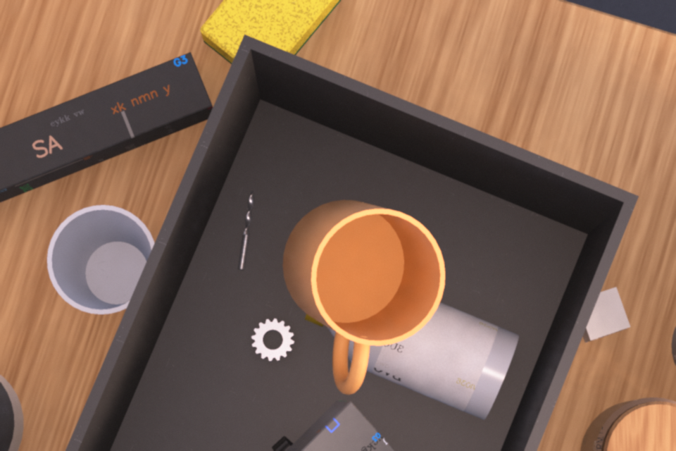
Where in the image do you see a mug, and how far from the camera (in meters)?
(363,278), 1.265 meters

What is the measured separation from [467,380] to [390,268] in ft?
0.292

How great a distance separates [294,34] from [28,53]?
0.191 meters

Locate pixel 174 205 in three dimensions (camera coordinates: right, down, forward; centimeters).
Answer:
(-9.9, -1.2, 117.5)

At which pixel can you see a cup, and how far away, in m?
(98, 258), 1.337 m

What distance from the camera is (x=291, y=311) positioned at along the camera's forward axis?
4.379ft

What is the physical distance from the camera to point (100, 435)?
1.233 m

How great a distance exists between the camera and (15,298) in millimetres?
1338

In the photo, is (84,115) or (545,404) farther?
(84,115)

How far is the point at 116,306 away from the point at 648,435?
359 millimetres

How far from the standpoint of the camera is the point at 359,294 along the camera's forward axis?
126.5 cm

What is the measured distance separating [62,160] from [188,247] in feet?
0.348

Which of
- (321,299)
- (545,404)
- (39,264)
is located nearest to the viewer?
(545,404)

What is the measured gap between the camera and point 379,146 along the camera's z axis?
134.2 centimetres

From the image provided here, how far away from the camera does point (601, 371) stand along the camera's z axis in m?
1.333

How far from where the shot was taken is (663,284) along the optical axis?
1341 mm

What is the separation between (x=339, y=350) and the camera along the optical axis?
124.1 cm

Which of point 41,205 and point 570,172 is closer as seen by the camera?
point 570,172

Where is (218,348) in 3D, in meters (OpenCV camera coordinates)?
(-0.082, 0.084, 1.331)
